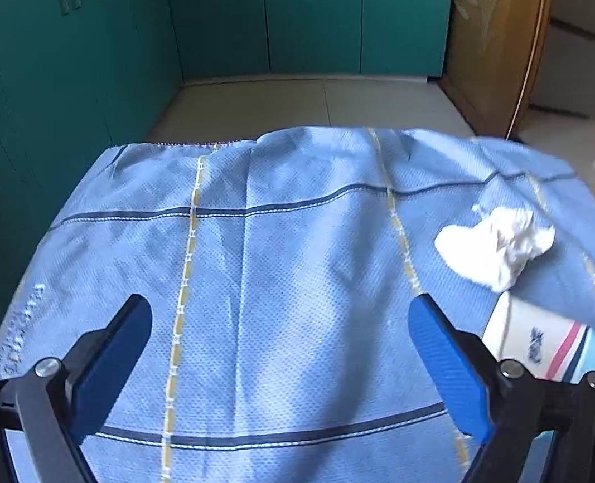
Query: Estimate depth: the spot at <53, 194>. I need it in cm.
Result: The camera is 62.5 centimetres from the spot at <53, 194>.
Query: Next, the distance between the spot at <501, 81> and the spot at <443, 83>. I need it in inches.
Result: It comes to 20.5 inches.
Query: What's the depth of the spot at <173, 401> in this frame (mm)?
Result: The spot at <173, 401> sits about 166 millimetres away.
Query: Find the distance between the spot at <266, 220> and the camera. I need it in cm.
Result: The spot at <266, 220> sits about 24.9 centimetres away.
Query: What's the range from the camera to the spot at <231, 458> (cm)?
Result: Maybe 14.6 centimetres.
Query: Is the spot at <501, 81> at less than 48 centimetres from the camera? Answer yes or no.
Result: No
